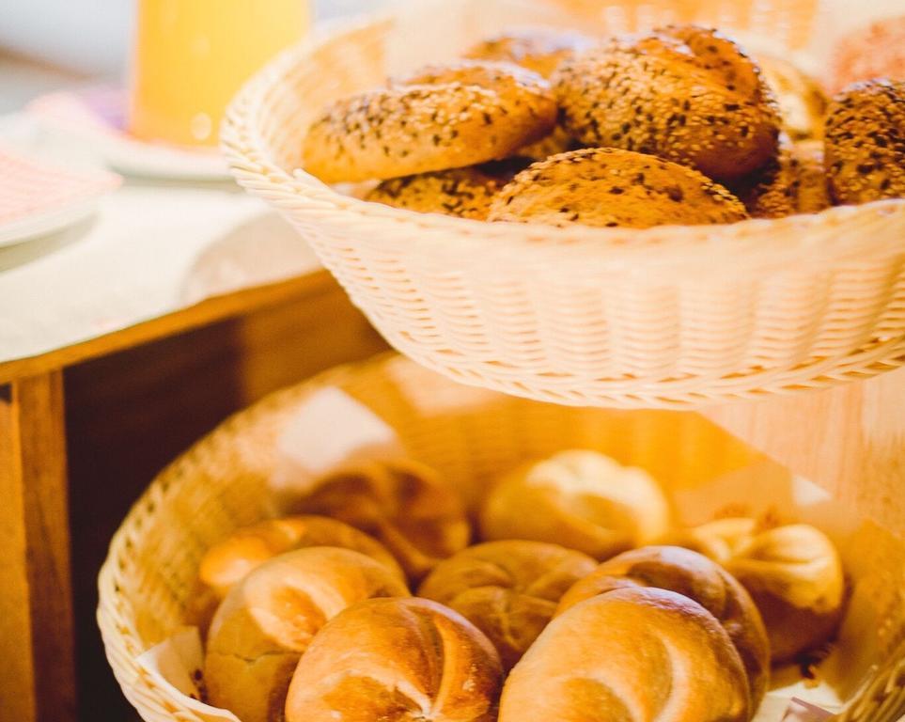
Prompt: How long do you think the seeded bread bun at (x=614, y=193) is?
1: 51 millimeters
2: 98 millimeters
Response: 2

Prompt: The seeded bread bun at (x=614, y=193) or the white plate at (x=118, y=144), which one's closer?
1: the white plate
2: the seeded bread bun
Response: 2

